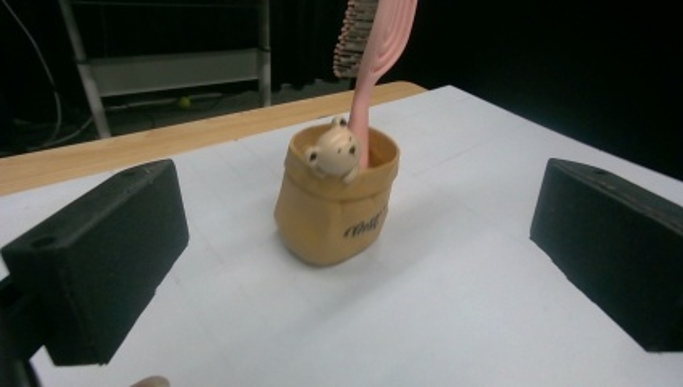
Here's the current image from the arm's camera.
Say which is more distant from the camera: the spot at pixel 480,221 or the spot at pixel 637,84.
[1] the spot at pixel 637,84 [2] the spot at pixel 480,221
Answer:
1
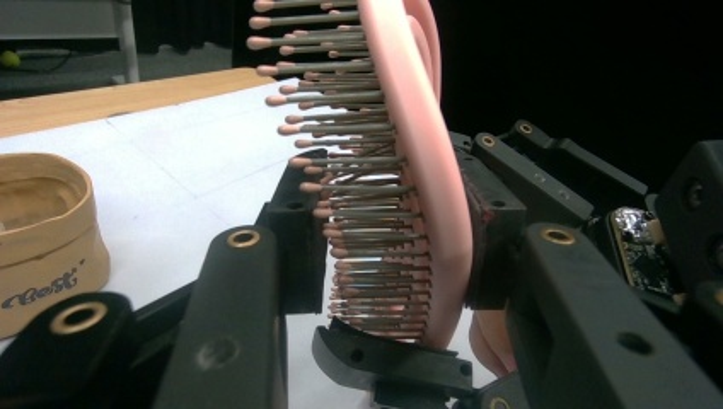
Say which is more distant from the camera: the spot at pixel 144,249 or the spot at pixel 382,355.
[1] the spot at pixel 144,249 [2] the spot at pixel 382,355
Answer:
1
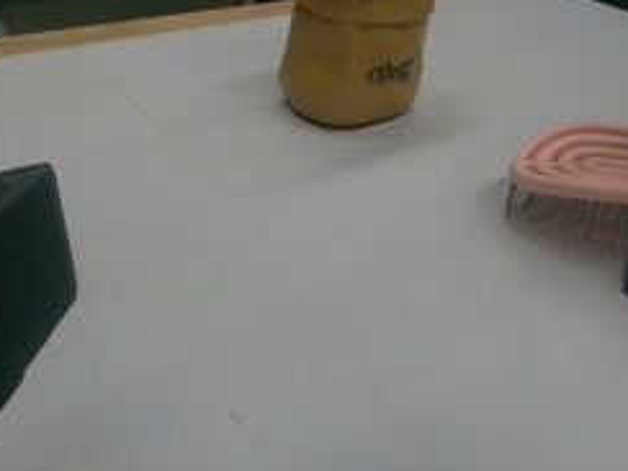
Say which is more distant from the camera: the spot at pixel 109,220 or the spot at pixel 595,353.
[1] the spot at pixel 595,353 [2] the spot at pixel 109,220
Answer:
2
